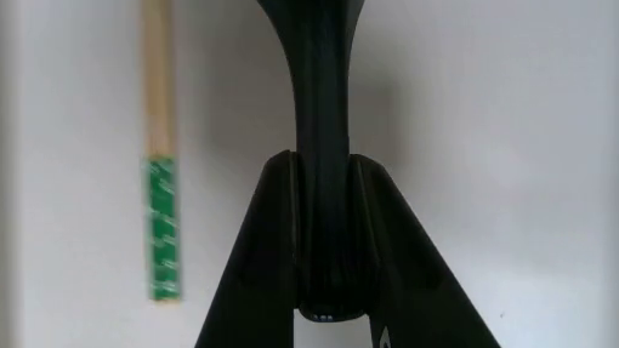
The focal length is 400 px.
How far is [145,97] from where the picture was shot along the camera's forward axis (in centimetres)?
20.8

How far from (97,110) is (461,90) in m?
0.190

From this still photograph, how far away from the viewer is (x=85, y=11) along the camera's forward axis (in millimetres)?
202

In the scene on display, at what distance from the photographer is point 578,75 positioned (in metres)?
0.193

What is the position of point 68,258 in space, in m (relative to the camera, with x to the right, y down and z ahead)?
(-0.132, 0.047, 0.211)

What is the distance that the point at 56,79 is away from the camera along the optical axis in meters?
0.206

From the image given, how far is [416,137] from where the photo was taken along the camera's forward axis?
0.665 ft

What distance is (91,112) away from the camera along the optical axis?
0.208 m

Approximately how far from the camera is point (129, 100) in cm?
20.9

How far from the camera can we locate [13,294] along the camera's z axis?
209 mm

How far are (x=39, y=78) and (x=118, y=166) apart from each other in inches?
2.47

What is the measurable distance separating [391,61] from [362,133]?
0.126 ft

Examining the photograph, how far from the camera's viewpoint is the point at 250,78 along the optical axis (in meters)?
0.204

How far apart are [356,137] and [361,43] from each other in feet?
0.151

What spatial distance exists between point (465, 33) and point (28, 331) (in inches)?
11.07

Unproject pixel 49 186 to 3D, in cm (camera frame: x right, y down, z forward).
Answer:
(-14.1, 0.7, 20.8)

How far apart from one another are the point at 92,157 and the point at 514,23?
0.741ft

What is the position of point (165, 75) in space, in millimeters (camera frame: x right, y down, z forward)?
(-76, -52, 206)
